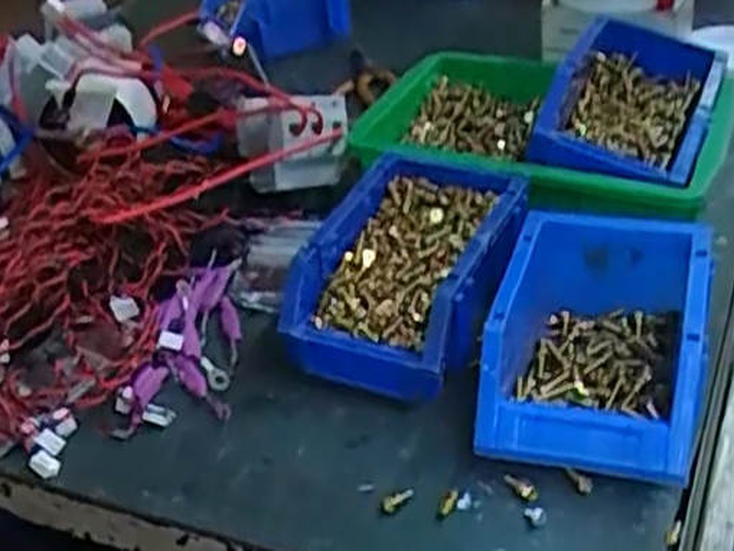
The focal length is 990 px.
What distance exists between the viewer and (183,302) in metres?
0.647

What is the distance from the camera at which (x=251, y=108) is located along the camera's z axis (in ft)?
2.352

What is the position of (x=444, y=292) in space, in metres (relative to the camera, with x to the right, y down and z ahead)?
(0.043, 0.009, 0.543)

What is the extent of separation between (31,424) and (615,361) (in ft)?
1.082

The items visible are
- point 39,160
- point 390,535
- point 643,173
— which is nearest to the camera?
point 390,535

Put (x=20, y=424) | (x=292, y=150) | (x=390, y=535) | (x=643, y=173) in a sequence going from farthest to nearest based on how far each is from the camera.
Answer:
1. (x=292, y=150)
2. (x=643, y=173)
3. (x=20, y=424)
4. (x=390, y=535)

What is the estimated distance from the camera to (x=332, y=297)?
0.571m

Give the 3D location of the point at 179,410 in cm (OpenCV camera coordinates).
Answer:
(-10.9, 7.9, 58.1)

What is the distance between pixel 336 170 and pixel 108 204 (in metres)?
0.158

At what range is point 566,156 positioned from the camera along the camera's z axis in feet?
2.022

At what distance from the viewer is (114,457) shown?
1.814ft

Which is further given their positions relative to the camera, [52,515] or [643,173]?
[643,173]

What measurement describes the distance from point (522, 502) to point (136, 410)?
0.224m

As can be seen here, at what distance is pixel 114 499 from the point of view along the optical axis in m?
0.526

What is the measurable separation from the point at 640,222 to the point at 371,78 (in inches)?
14.68

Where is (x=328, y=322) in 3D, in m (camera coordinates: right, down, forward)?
(-0.022, 0.027, 0.563)

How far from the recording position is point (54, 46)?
34.28 inches

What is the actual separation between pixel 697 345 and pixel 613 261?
99 mm

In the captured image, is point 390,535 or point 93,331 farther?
point 93,331

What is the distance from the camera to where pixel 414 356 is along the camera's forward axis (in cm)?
54.1

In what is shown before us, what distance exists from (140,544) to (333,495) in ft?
0.348

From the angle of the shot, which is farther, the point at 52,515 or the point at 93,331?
the point at 93,331

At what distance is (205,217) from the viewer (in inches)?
25.83
